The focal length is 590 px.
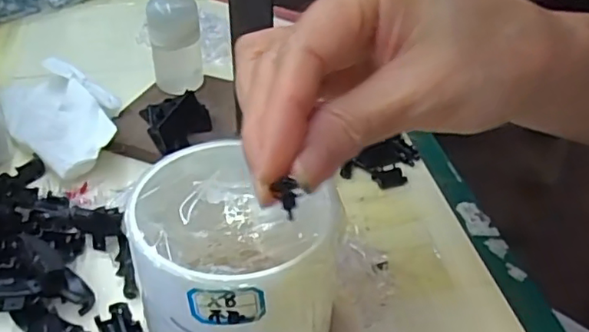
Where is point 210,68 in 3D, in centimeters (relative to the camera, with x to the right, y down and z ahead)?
(-7.0, -8.1, 48.1)

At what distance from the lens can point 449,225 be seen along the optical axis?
33.3 cm

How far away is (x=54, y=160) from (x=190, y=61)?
5.24 inches

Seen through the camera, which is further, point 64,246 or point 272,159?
point 64,246

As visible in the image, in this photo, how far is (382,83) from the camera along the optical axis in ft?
0.646

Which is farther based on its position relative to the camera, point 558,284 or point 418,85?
point 558,284

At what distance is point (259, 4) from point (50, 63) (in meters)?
0.205

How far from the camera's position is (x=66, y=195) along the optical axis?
337 millimetres

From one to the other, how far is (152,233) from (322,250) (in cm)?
6.4

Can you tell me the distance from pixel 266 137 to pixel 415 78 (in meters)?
0.053

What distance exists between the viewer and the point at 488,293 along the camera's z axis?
297 mm

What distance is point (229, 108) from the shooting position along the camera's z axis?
40.1 centimetres

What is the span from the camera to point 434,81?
19.3 centimetres

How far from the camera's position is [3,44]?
0.494 metres

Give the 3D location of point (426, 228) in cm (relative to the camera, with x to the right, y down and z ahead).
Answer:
(7.2, 3.4, 33.2)

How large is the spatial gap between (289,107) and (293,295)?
0.241 feet

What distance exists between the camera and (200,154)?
262 mm

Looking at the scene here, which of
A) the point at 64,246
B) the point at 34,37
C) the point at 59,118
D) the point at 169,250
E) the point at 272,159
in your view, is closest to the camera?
the point at 272,159

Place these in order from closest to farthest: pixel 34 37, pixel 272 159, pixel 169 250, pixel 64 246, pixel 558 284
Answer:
pixel 272 159 < pixel 169 250 < pixel 64 246 < pixel 34 37 < pixel 558 284

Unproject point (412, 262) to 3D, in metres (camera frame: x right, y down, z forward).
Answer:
(0.060, 0.050, 0.310)

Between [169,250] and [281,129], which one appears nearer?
[281,129]

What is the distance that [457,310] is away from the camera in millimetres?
290

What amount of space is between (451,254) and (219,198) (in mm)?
138
